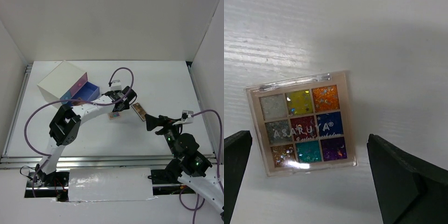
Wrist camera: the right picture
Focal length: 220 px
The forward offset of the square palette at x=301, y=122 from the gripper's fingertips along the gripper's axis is 15 millimeters.
